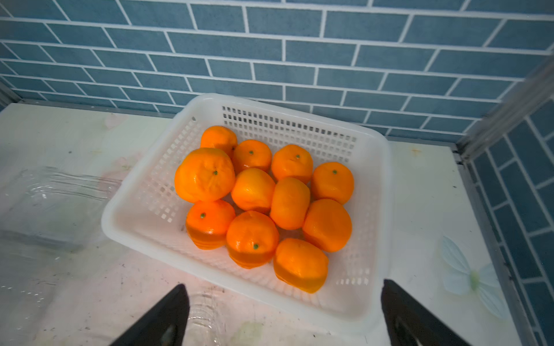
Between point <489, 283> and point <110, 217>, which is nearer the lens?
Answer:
Point <110, 217>.
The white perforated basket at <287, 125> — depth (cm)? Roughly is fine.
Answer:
36 cm.
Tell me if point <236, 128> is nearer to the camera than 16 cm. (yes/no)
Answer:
No.
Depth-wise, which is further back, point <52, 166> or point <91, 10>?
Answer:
Point <52, 166>.
